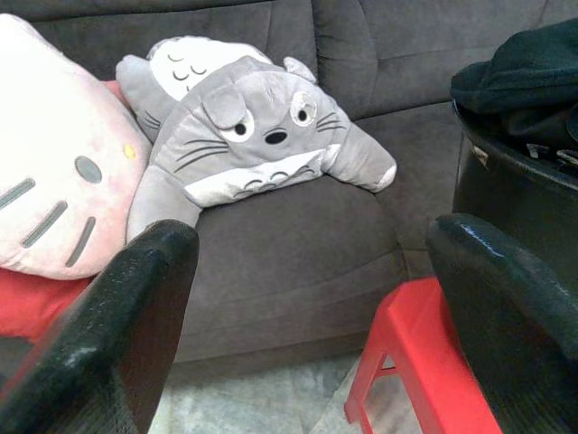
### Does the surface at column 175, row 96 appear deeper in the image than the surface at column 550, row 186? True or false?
true

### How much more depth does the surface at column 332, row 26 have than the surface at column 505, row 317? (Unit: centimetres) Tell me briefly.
Something like 80.8 cm.

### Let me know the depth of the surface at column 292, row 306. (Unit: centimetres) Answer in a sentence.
The surface at column 292, row 306 sits about 59.2 cm away.

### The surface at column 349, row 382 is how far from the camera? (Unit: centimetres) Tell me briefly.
Maybe 81.3 cm.

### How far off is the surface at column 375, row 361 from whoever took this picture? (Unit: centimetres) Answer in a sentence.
It's 55.4 cm away.

